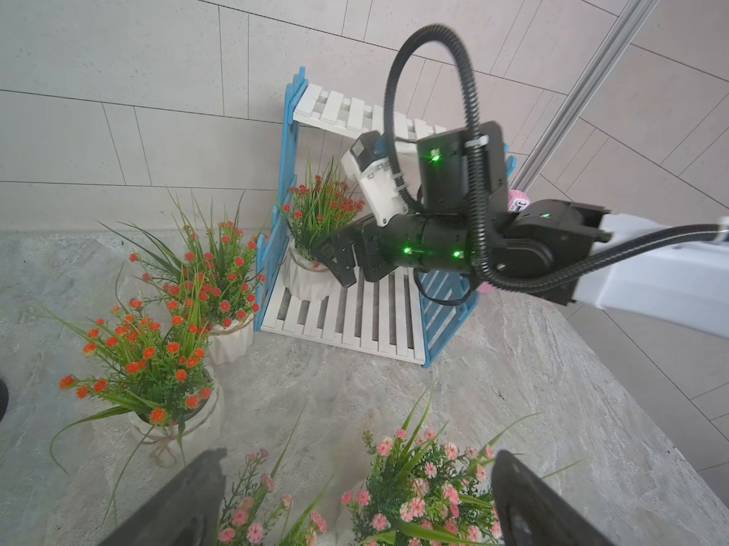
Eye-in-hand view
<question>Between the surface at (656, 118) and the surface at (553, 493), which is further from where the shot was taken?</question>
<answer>It would be the surface at (656, 118).</answer>
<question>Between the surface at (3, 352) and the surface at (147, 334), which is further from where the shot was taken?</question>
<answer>It would be the surface at (3, 352).</answer>
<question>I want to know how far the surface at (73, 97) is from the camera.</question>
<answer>About 42.0 centimeters from the camera.</answer>
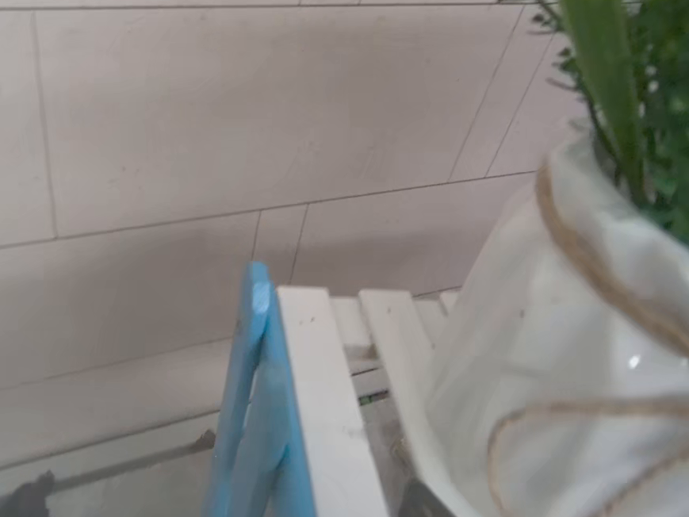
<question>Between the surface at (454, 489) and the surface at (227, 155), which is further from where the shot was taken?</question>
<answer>It would be the surface at (227, 155).</answer>
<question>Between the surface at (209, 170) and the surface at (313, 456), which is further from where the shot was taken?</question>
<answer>It would be the surface at (209, 170).</answer>
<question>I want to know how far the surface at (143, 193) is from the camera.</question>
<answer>About 29.7 centimeters from the camera.</answer>
